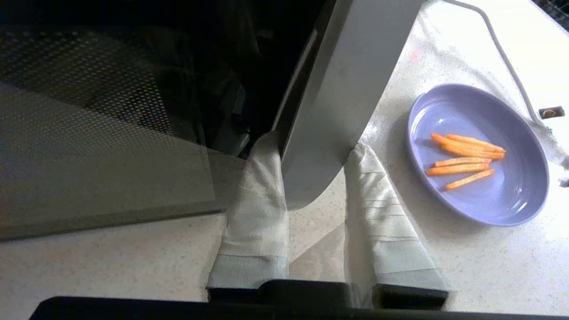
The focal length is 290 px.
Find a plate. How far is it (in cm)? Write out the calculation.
Position in the image: (500, 200)
Edges: (413, 105), (542, 205)
Apparent size = sqrt((542 - 413)**2 + (205 - 105)**2) = 163 px
True size ~ 18.8 cm
Depth = focal length * true size / apparent size = 290 * 18.8 / 163 = 33.4 cm
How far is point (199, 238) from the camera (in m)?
0.275
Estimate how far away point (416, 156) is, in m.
0.334
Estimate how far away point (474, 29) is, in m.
0.470
